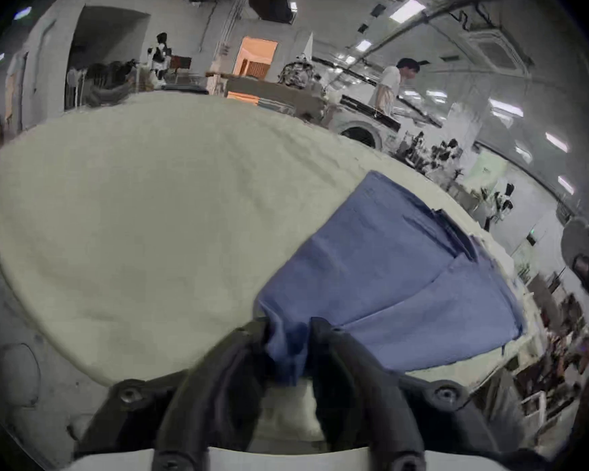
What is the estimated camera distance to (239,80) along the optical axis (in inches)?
38.43

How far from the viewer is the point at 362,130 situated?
1398mm

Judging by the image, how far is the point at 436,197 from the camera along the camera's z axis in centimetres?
65.8

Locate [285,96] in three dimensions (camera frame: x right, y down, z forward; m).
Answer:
(-0.055, -0.961, 1.106)

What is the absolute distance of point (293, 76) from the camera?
1115mm

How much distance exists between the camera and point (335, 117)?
4.357ft

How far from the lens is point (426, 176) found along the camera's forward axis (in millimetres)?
3680

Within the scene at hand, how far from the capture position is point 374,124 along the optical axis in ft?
4.346

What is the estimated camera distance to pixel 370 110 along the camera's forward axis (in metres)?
1.263

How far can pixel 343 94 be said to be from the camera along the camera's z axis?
4.000ft

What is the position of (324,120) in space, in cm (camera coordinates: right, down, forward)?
(25.0, -91.7, 134.6)

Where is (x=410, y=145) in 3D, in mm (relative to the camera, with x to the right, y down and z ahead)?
(4140, -3162, 5537)
